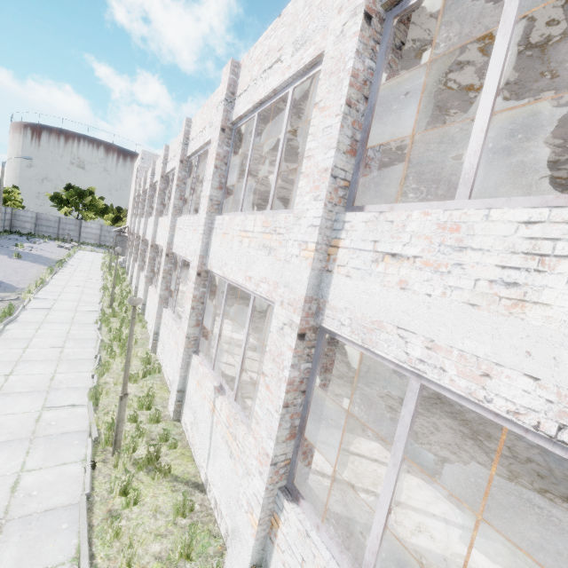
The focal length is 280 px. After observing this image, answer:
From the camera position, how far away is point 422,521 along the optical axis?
4.39 metres

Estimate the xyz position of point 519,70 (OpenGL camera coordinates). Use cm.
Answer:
(324, 293, -390)

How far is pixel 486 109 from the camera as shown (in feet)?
7.05

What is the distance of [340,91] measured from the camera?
123 inches

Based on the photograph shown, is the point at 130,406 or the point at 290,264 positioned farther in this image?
the point at 130,406

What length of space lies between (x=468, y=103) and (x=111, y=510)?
9181 mm

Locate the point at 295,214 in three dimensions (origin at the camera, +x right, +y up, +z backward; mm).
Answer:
(141, 887, -3617)

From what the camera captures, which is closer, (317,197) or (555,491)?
(317,197)

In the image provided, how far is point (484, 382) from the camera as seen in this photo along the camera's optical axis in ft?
6.15

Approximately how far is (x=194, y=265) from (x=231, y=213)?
1.78 metres

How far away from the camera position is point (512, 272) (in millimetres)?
1808

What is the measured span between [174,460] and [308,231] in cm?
590

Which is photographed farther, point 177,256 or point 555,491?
point 177,256

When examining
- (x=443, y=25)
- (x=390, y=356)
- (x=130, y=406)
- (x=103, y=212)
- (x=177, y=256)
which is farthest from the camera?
(x=103, y=212)

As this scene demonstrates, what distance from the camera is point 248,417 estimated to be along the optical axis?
482 centimetres

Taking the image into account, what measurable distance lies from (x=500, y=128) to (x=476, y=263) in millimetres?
5117

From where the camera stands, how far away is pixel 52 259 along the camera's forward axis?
27391 millimetres

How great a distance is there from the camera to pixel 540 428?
5.31 ft

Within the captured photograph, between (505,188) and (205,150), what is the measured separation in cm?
900

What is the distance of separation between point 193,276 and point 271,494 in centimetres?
514

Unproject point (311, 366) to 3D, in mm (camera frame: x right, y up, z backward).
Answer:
(335, -1017, -3518)

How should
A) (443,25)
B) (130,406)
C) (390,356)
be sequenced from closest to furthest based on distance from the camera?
(390,356) < (443,25) < (130,406)

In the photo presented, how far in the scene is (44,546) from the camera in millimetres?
4137
